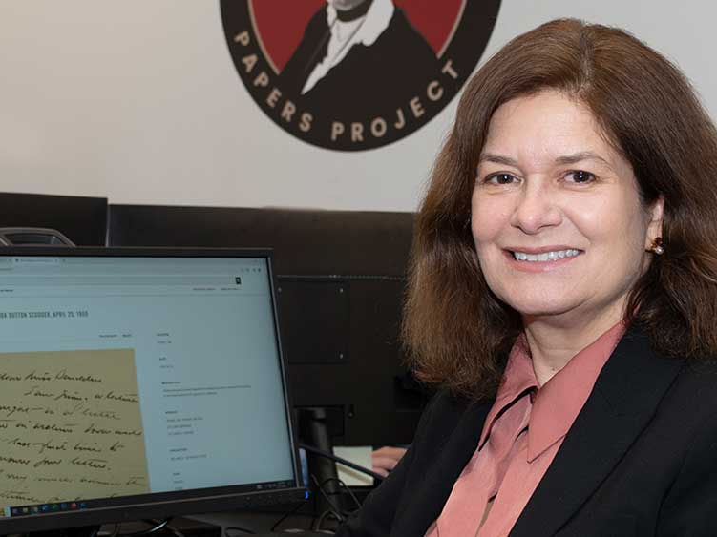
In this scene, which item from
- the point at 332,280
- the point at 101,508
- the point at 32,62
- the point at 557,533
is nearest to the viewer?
the point at 557,533

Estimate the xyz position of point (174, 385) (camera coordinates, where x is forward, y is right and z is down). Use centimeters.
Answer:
(149, -25, 16)

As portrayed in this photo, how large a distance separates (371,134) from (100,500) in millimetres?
2225

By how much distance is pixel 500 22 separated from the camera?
3.45 m

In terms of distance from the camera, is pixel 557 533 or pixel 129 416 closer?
pixel 557 533

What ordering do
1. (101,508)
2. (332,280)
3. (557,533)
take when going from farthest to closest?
1. (332,280)
2. (101,508)
3. (557,533)

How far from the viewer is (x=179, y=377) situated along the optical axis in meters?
1.50

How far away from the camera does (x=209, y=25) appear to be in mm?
3398

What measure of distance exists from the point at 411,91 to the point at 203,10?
0.69 meters

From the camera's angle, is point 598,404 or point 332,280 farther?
point 332,280

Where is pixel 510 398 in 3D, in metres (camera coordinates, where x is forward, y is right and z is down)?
(1.44, 0.20, 0.17)

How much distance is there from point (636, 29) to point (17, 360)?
2.34m

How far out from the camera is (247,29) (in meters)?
3.43

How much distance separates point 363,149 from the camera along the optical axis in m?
3.48

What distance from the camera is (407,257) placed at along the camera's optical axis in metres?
1.99

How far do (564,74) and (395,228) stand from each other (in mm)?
756

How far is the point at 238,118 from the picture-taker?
3.41 m

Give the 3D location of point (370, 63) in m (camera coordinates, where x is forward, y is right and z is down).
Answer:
(3.48, 0.04, -0.65)

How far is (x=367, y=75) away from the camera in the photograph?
11.4 ft

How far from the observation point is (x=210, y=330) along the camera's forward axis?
1.54m

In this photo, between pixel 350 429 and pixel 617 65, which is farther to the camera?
pixel 350 429

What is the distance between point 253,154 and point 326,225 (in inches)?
59.3

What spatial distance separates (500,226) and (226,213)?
2.28 ft
